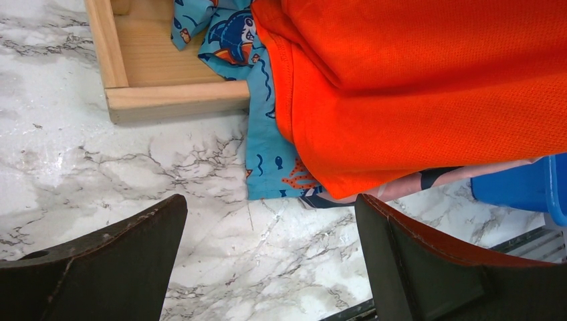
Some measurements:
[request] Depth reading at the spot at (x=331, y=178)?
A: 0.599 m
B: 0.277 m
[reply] B
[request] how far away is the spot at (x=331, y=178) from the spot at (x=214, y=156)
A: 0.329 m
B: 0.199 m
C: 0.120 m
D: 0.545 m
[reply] C
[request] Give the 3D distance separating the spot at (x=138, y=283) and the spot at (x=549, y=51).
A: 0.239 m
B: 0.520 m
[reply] A
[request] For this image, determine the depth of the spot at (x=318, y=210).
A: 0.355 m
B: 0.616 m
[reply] A
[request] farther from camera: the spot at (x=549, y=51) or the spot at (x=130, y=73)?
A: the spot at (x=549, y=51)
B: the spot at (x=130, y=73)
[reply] B
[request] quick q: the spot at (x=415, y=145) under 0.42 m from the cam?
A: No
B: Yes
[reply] B
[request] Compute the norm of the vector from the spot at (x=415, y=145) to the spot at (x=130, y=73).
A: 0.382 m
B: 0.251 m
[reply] B
